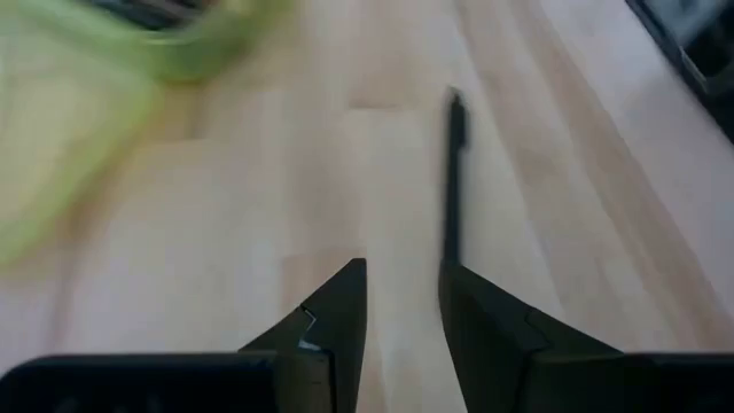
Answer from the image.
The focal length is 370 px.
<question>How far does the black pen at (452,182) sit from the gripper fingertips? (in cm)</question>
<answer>11.0cm</answer>
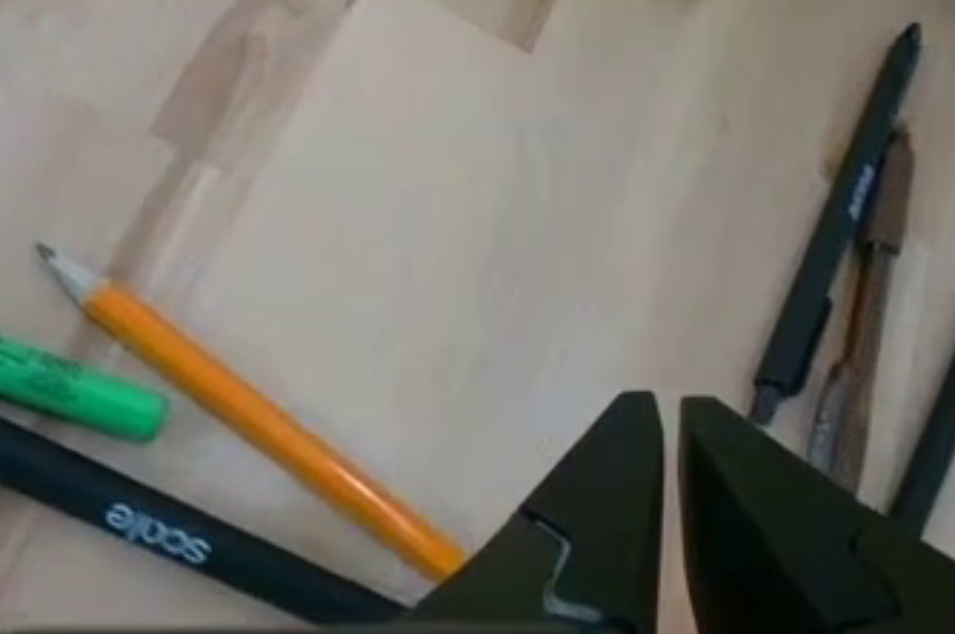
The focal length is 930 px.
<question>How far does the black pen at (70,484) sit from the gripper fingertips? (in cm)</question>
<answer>11.3cm</answer>
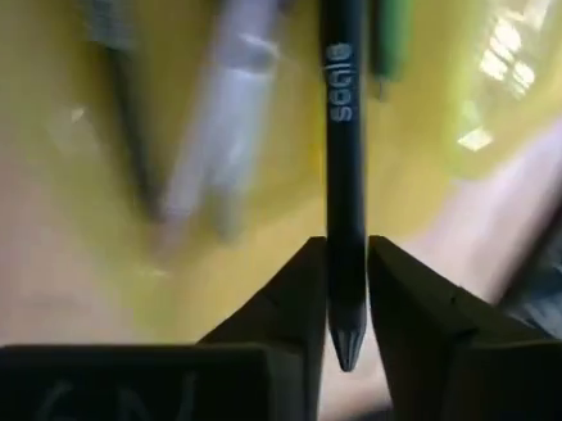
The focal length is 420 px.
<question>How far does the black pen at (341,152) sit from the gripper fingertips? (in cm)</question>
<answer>3.1cm</answer>
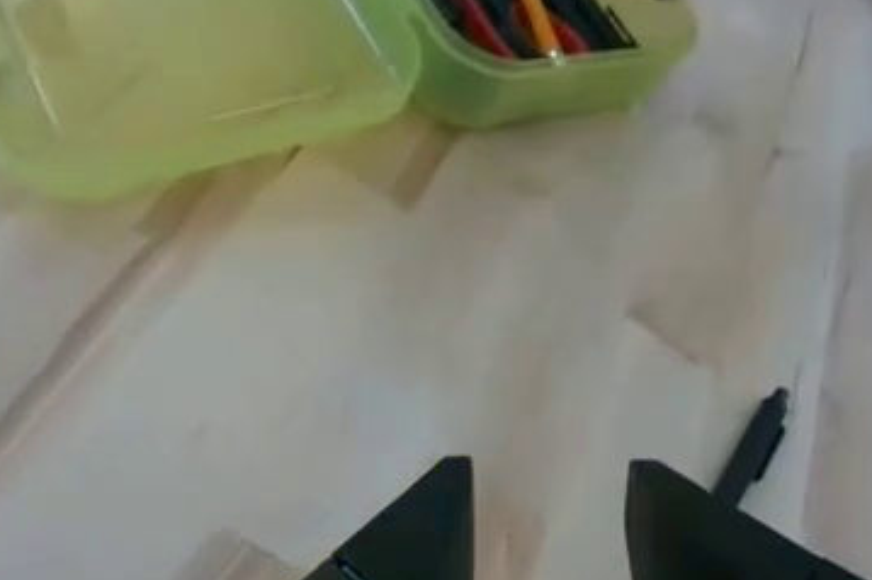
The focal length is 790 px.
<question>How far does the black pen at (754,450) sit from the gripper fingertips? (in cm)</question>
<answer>19.6cm</answer>
